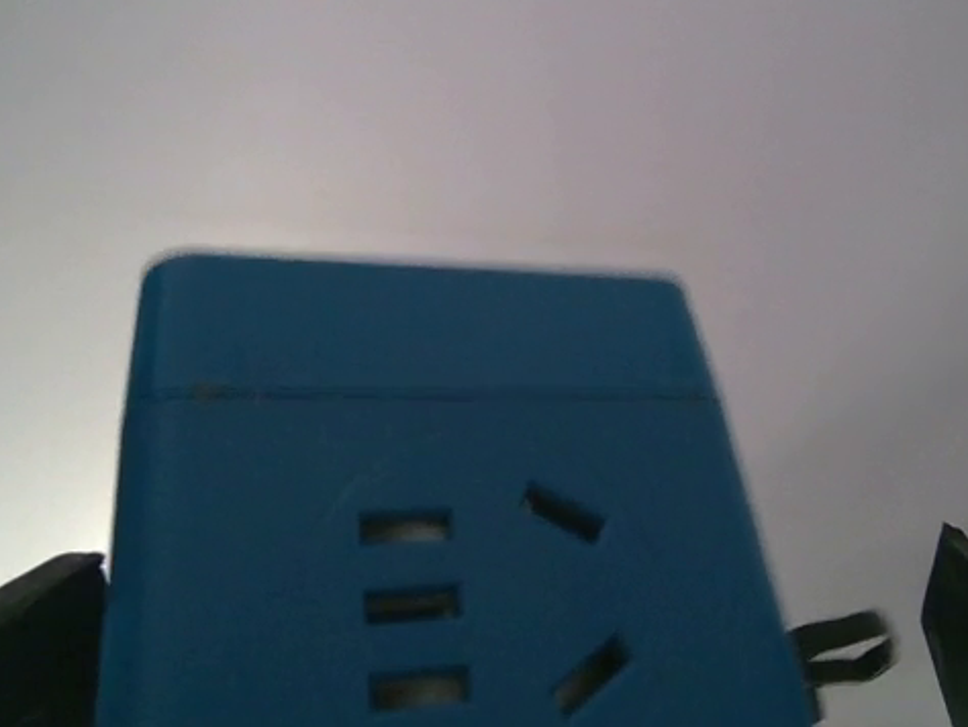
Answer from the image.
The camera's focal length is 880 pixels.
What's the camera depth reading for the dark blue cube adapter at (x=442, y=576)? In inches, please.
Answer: Roughly 3.1 inches.
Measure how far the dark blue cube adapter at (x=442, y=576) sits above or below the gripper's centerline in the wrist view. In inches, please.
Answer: The dark blue cube adapter at (x=442, y=576) is 0.6 inches up.
